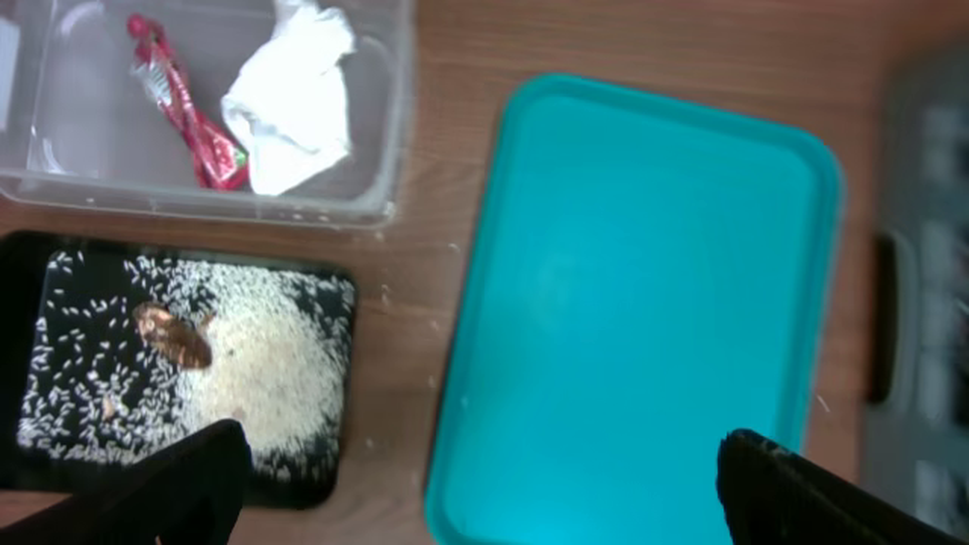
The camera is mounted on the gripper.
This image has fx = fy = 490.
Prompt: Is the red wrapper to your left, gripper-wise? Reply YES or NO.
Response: YES

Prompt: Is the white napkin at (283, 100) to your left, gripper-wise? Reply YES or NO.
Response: YES

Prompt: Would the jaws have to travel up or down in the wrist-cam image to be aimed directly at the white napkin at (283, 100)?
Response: up

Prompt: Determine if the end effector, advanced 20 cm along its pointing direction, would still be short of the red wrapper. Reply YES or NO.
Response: YES

